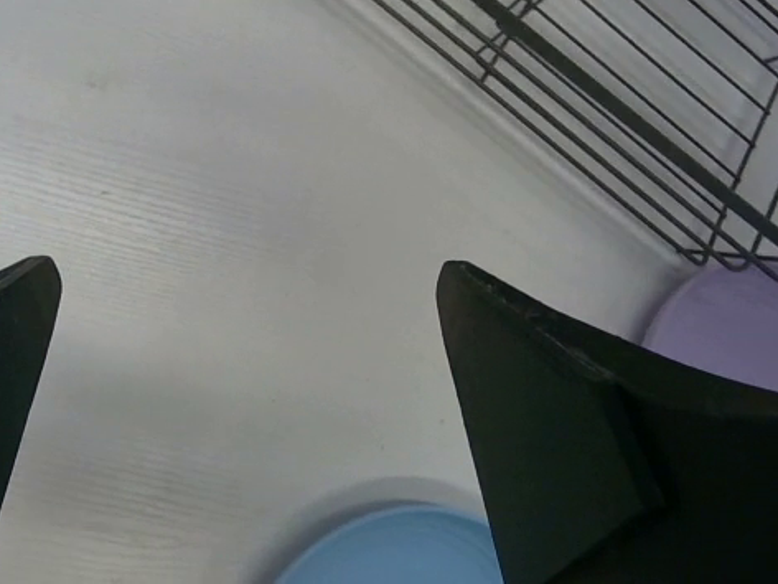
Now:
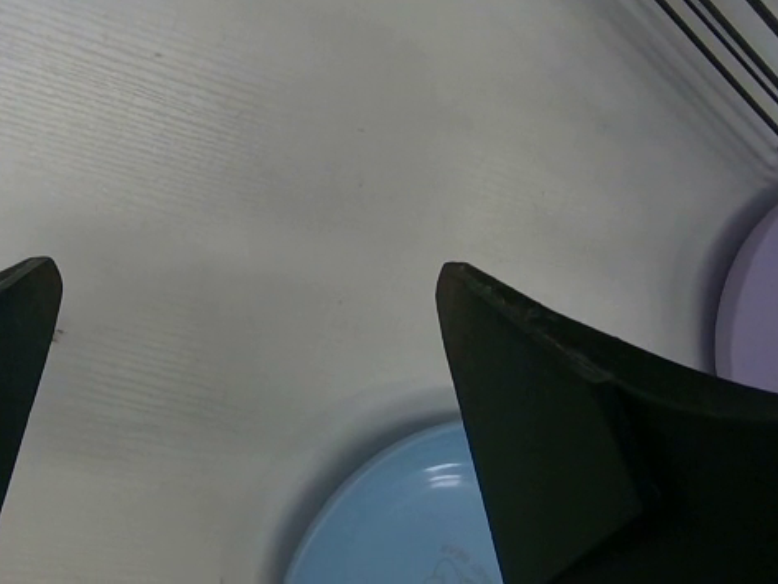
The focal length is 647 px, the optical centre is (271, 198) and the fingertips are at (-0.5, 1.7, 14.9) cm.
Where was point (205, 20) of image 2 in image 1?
[144, 162]
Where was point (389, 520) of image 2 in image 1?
out of view
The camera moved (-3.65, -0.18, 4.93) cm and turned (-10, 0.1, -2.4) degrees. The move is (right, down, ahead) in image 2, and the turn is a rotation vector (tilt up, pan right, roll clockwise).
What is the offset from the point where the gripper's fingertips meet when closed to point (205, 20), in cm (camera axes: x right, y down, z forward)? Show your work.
Match in image 1: (144, 162)
Lens distortion: small
Corrected for the turn = (144, 162) rotated by (10, -0.1, 2.4) degrees = (144, 41)
Shift in x = 144 - 205 = -61 px
Pixels from centre = 144 - 271 = -127 px
Depth = (focal length × move right - pixels from centre × move ahead) / shift = (647 × (-3.65) - (-127) × 4.93) / (-61) = (-2361.55 - (-626.11)) / (-61) = -1735.44 / (-61) = 28.4 cm
Right of the camera = (x - centre x) × depth / focal length = (205 - 271) × 28.4 / 647 = -2.9 cm
Down from the camera = (y - centre y) × depth / focal length = (20 - 198) × 28.4 / 647 = -7.8 cm
Offset = (right, down, depth) - fingertips = (-2.9, -7.8, 28.4) - (-0.5, 1.7, 14.9) = (-2.4, -9.5, 13.5) cm
Between the fingers? no
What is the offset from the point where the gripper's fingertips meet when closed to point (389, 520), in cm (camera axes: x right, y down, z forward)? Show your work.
Match in image 1: out of view, so can't triangulate
Estimated depth ≈ 31.2 cm
Right of the camera ≈ 5.8 cm
Down from the camera ≈ 15.7 cm
Offset = (right, down, depth) - fingertips = (5.8, 15.7, 31.2) - (-0.5, 1.7, 14.9) = (6.3, 14.0, 16.3) cm
Between the fingers? no
